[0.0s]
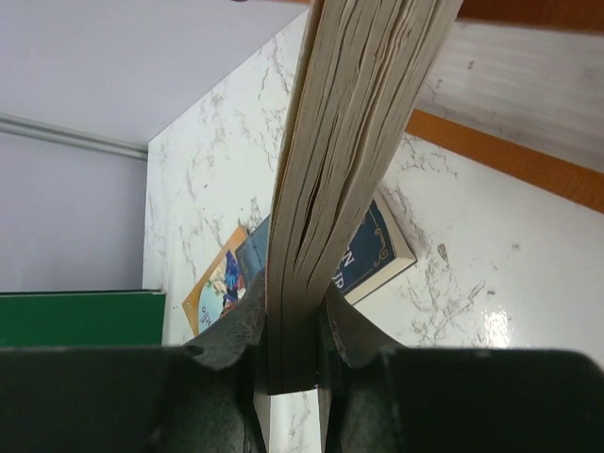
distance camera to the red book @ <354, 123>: 0.084 meters.
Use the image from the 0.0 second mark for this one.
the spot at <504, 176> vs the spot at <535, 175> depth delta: 0.036 meters.
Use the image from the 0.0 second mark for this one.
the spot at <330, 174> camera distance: 0.089 meters.
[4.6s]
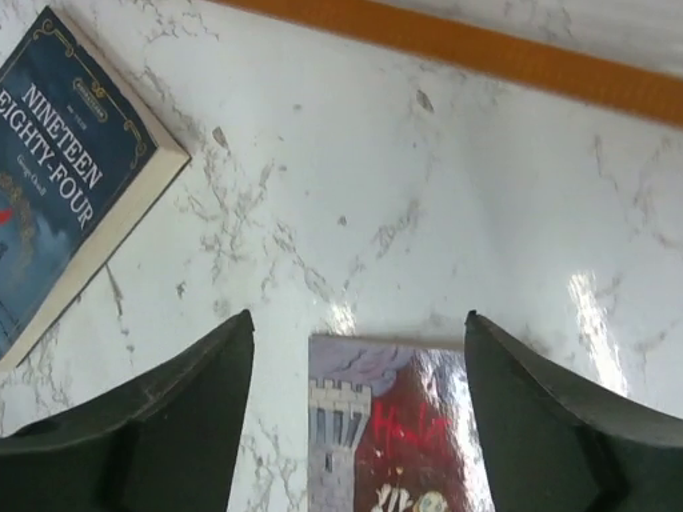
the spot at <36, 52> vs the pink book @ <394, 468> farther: The spot at <36, 52>.
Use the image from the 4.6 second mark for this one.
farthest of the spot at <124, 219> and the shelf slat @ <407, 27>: The spot at <124, 219>.
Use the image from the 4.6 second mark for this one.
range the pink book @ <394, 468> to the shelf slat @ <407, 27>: 0.238 meters.
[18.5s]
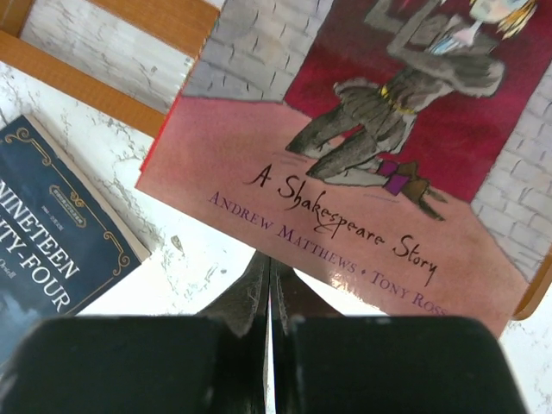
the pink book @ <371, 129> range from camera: 0.107 meters.
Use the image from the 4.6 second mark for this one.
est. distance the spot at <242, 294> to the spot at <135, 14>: 0.197 meters.
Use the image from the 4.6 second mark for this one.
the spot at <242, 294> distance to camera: 0.326 meters.
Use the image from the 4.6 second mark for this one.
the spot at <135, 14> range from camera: 0.344 meters.
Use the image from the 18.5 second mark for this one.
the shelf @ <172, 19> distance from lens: 0.262 meters.
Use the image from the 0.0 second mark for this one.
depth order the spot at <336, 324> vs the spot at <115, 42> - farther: The spot at <115, 42>.
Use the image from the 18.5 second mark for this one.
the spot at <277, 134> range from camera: 0.106 meters.
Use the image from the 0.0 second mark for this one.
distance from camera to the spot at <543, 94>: 0.249 meters.
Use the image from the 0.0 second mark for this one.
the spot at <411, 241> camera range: 0.319 meters.
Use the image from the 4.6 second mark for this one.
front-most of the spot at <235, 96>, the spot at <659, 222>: The spot at <659, 222>.
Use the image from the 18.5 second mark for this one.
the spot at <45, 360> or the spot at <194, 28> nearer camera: The spot at <45, 360>.
